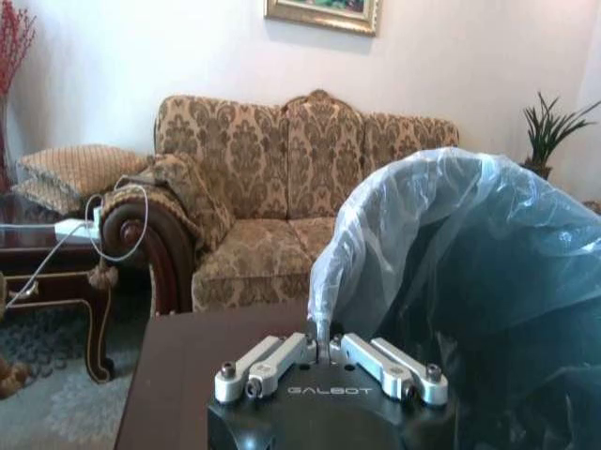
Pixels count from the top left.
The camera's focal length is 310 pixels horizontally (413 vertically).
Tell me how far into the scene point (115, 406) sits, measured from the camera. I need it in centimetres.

124.7 centimetres

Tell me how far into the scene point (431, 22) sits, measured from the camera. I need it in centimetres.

231.6 centimetres

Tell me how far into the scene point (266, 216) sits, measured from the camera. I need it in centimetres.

185.0 centimetres

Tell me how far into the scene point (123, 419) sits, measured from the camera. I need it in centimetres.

56.3 centimetres

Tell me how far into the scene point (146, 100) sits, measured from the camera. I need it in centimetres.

189.1 centimetres

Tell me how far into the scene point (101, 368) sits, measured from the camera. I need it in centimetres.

131.7 centimetres

